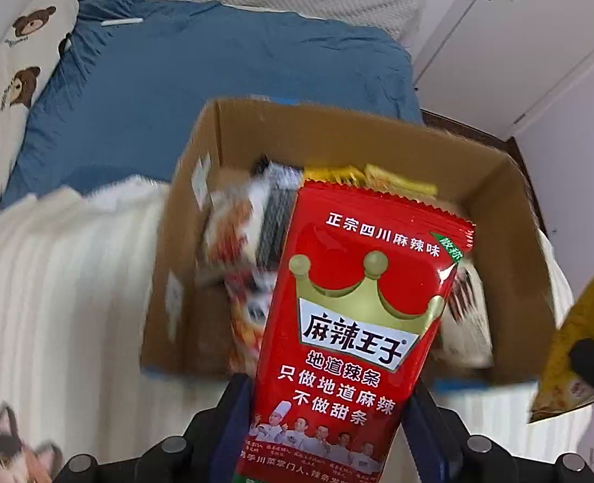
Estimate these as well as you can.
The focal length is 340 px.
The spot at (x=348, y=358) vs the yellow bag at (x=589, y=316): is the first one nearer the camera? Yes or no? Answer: yes
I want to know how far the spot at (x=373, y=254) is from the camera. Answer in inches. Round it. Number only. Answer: 4
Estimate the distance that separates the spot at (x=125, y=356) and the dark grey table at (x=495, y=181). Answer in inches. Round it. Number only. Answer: can't see any dark grey table
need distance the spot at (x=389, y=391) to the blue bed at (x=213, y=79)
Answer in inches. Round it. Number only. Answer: 41
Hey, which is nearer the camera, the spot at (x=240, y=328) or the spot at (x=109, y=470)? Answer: spot at (x=109, y=470)
